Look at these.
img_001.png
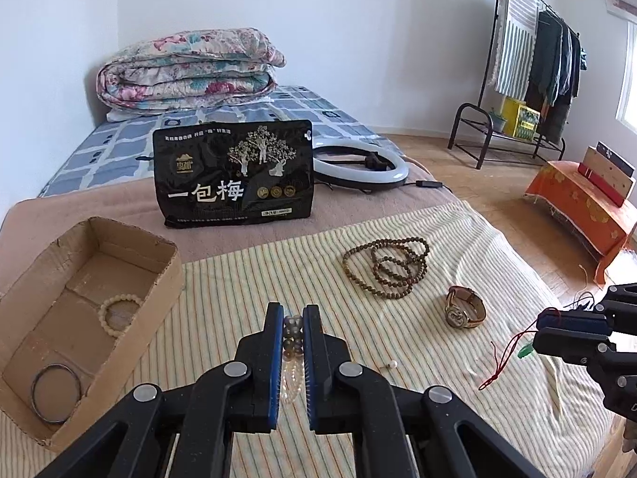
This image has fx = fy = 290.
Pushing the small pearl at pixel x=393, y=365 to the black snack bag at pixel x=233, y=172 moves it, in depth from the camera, farther
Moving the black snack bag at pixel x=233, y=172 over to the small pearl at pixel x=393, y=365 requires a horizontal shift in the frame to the right.
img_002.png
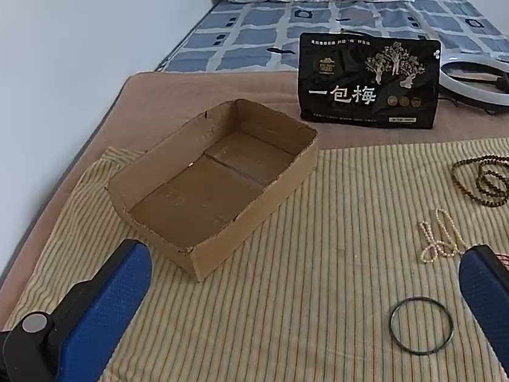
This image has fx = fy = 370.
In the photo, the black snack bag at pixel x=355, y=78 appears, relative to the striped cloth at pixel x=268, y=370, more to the right.
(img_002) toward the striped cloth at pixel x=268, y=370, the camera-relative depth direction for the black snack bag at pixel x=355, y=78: closer
